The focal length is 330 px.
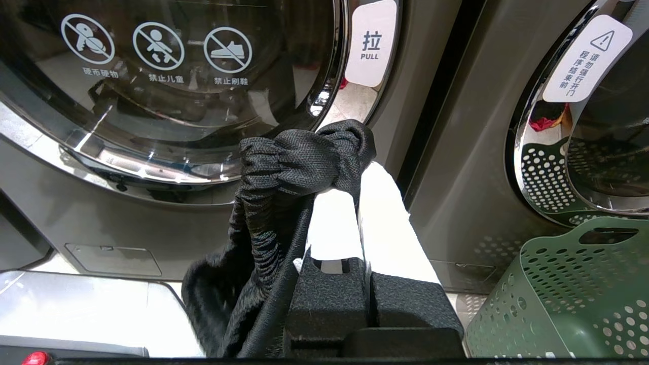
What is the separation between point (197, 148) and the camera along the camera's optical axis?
47.6 cm

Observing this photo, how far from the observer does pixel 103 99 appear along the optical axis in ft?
1.354

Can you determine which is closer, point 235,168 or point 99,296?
point 235,168

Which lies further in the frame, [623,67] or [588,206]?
[588,206]

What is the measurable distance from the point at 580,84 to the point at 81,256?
0.882 meters

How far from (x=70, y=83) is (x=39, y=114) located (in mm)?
64

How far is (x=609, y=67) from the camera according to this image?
37.0cm

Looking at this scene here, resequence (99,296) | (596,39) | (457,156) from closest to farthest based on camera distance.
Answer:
1. (596,39)
2. (457,156)
3. (99,296)

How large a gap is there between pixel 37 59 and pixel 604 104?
0.676 m

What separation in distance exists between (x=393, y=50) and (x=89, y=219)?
1.860 ft

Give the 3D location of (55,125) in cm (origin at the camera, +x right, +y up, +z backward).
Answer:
(-34.8, 7.3, -42.6)

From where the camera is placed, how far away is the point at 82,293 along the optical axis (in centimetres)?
72.1

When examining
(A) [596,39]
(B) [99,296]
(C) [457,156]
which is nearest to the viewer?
(A) [596,39]

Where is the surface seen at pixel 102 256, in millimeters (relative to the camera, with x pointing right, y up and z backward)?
(-448, -150, -665)

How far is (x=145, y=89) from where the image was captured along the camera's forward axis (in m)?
0.405

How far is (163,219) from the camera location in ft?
1.884

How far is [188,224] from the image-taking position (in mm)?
588

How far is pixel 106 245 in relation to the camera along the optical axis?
2.084ft

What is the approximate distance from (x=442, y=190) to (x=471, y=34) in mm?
245

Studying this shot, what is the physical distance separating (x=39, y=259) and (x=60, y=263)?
0.132ft

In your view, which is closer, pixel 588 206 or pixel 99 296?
pixel 588 206

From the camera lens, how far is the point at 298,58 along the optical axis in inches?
15.43

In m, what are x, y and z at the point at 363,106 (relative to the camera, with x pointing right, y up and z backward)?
(0.051, 0.098, -0.430)
